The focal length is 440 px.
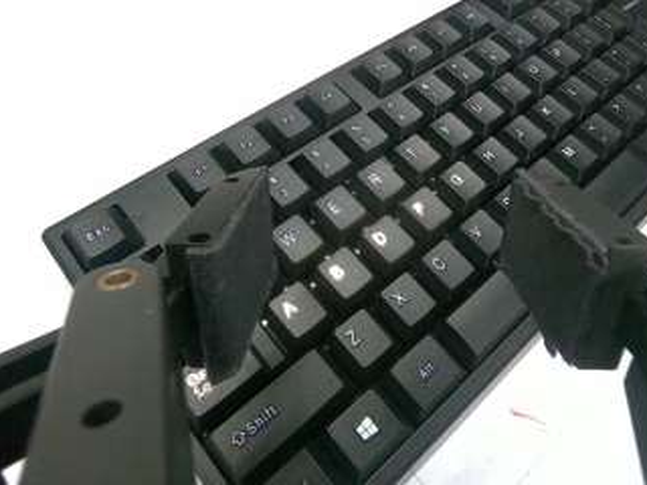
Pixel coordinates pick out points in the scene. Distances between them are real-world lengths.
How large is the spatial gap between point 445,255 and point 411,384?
0.044 metres

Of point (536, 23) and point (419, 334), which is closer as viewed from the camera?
point (419, 334)

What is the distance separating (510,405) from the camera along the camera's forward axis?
139 mm

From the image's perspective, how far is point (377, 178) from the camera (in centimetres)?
15.5

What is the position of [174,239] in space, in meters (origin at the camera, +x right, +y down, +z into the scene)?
(-0.026, -0.001, 0.080)

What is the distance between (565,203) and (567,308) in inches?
0.86

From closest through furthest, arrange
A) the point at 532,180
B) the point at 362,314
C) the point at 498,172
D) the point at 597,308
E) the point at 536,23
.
1. the point at 597,308
2. the point at 532,180
3. the point at 362,314
4. the point at 498,172
5. the point at 536,23

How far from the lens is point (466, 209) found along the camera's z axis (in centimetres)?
15.3

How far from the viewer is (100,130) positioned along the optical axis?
0.188m

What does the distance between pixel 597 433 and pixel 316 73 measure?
18.4 centimetres

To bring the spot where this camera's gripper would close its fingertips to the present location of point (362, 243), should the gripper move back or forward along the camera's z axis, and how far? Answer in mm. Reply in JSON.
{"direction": "forward", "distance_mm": 38}

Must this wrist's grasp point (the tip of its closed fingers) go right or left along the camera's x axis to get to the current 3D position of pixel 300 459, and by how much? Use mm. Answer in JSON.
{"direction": "left", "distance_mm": 20}

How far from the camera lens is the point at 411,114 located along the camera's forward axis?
168 millimetres

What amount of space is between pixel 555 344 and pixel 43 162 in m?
0.189

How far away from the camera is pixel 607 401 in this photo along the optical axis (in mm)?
140

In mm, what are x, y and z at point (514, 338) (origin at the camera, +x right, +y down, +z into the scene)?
(61, 31, 136)

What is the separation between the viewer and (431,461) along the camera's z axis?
13.1 cm

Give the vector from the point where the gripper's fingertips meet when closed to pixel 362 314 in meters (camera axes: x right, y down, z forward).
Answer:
(-0.002, 0.026, 0.026)

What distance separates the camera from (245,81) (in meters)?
0.203

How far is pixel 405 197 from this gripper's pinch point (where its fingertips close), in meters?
0.053

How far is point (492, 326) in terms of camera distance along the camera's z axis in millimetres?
133

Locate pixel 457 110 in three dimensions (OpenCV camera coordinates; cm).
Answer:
(5.4, -5.4, 17.3)

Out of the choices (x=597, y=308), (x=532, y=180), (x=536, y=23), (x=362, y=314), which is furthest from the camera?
(x=536, y=23)

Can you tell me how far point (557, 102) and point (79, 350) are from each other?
0.613 feet

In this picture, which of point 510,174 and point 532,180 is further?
point 510,174

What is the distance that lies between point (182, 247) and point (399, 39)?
159 mm

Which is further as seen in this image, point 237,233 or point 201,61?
point 201,61
